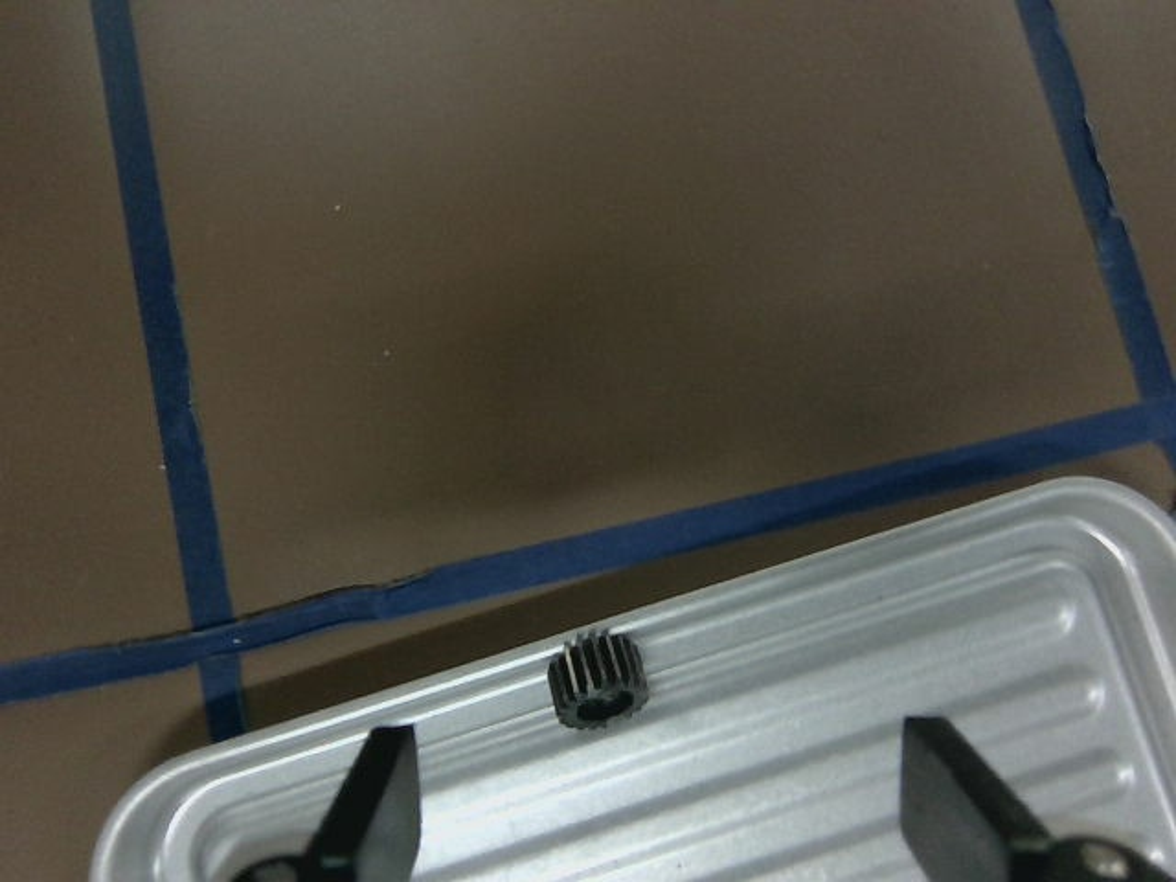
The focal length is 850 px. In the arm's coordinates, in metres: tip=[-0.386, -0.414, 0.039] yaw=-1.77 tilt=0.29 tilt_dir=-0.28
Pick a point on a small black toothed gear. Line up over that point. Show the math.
Small black toothed gear: pixel (598, 675)
Spot straight below the gripper: (640, 719)
Gap right in the image ≈ -0.010 m
Gap up in the image ≈ 0.010 m
Image right, in the arm's axes = (cos(yaw), sin(yaw)) = (cos(-1.77), sin(-1.77)) = (-0.198, -0.980)
Image up, in the arm's axes = (-sin(yaw), cos(yaw)) = (0.980, -0.198)
Move = gap right * image right + gap up * image up = -0.010 * (-0.198, -0.980) + 0.010 * (0.980, -0.198) = (0.012, 0.008) m
New position = tip + move = (-0.386, -0.414) + (0.012, 0.008) = (-0.374, -0.406) m
Length of the move = sqrt(0.012^2 + 0.008^2) = 0.014 m
Already lined up (within 0.02 m)? 0.014 < 0.02, so yes
